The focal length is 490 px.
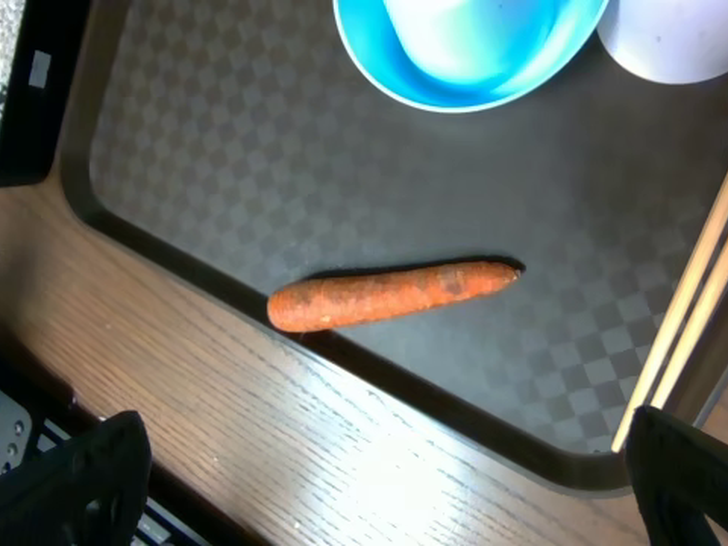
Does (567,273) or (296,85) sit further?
(296,85)

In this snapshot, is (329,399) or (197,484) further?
(197,484)

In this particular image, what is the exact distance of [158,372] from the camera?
1.119ft

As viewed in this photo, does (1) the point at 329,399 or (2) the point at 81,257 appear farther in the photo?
(2) the point at 81,257

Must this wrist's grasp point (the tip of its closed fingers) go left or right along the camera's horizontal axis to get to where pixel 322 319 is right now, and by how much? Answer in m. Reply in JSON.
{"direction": "left", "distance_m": 0.024}

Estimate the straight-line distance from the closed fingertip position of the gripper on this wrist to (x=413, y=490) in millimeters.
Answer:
210

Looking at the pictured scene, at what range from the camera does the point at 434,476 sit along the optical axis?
277 millimetres

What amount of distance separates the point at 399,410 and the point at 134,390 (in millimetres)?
195

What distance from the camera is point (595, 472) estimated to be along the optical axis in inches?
9.41

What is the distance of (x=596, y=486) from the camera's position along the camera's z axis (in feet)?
0.768

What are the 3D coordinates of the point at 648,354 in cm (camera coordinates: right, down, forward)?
(13.6, 3.9, 23.0)

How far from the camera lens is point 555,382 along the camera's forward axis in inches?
9.73

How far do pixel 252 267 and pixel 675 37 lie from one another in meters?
0.240

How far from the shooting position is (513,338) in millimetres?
253

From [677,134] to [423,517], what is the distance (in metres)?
0.239

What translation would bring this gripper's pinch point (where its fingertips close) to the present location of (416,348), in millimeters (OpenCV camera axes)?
(27, 7, 177)

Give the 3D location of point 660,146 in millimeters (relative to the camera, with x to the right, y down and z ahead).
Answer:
(137, -59, 222)

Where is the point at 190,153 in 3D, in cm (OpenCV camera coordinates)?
(-11.0, -7.5, 31.3)

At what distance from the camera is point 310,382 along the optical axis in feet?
0.983

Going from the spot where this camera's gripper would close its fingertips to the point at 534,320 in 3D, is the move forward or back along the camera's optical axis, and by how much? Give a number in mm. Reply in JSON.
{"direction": "forward", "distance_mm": 154}

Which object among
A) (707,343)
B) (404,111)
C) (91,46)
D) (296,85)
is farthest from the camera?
(91,46)

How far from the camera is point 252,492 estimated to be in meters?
0.322

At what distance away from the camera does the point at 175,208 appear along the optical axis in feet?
1.054

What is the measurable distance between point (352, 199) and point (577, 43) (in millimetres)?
135

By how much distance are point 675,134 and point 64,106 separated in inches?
14.69

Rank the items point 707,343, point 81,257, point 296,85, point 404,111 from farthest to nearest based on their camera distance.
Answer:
point 81,257 > point 296,85 > point 404,111 > point 707,343

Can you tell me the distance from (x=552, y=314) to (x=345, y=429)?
138mm
